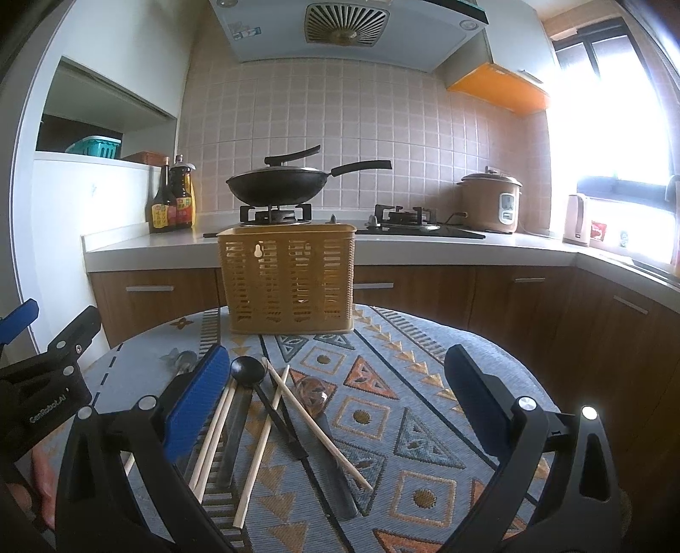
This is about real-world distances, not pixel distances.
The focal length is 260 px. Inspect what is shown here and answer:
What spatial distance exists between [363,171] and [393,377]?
0.94 meters

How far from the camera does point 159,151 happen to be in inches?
33.61

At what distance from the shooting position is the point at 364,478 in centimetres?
15.0

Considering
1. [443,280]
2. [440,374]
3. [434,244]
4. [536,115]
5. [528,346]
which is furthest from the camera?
[536,115]

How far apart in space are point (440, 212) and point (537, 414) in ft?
3.89

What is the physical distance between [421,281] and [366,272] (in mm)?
129

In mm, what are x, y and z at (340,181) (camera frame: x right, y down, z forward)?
(7, -396, 1032)

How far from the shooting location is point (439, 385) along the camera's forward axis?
0.835ft

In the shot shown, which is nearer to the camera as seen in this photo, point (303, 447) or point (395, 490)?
point (395, 490)

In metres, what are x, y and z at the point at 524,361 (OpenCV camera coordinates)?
(0.630, 0.287, 0.691)

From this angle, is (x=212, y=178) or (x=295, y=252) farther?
(x=212, y=178)

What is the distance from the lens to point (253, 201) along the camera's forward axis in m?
0.70

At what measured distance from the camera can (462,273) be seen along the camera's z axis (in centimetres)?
56.4

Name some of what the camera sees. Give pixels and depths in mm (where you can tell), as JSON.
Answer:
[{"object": "kettle", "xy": [577, 218]}, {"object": "black spoon", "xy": [247, 370], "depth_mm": 256}, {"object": "rice cooker", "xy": [490, 203], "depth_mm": 887}]

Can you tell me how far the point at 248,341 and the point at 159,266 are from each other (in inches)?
12.04

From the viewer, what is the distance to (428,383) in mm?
260

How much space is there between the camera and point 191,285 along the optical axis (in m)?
0.49

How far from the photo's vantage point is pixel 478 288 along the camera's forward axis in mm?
583
